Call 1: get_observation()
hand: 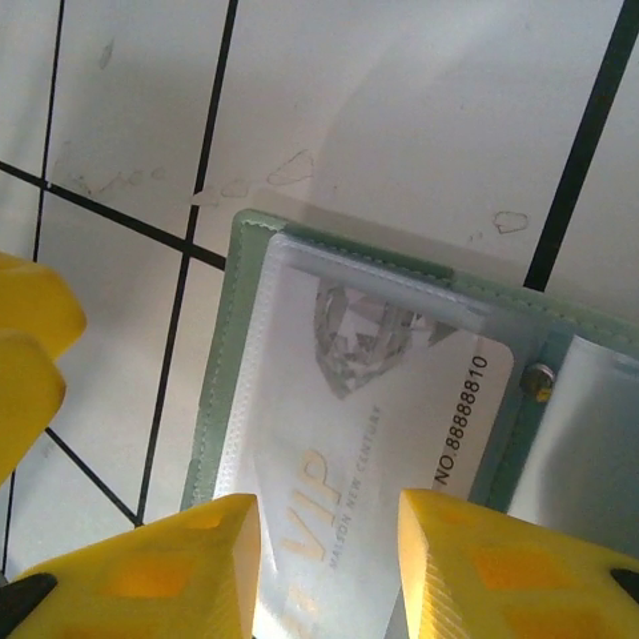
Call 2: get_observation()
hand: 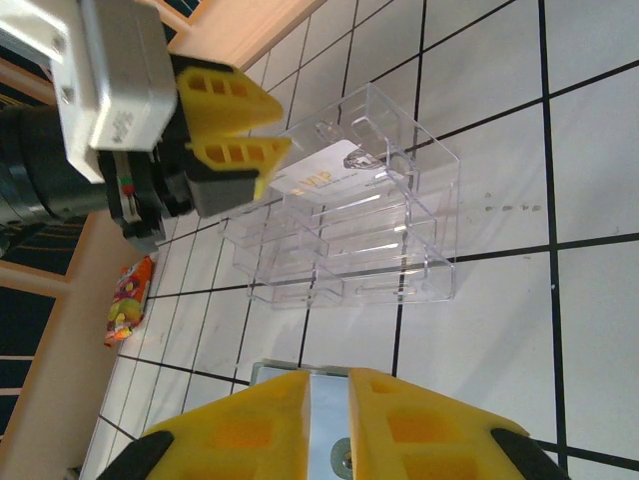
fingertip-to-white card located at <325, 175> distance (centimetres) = 19
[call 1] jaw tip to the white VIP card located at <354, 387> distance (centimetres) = 3
